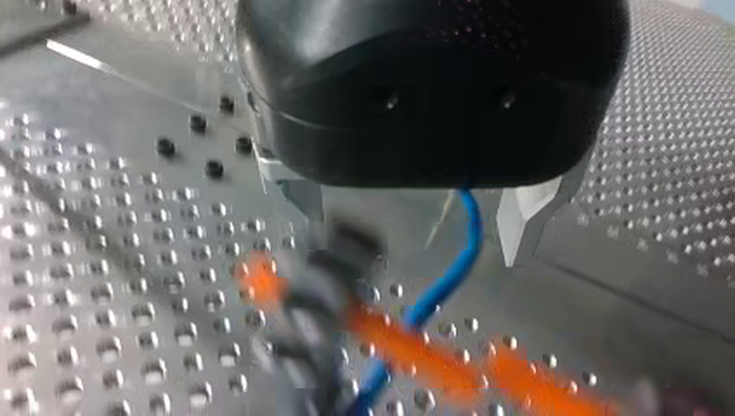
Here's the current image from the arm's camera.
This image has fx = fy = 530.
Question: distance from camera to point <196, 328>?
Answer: That's 0.220 meters.

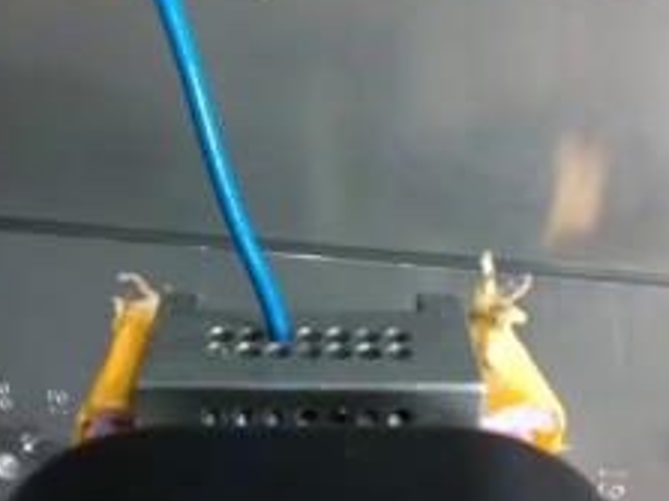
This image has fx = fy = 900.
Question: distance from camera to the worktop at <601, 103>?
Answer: That's 0.208 meters.

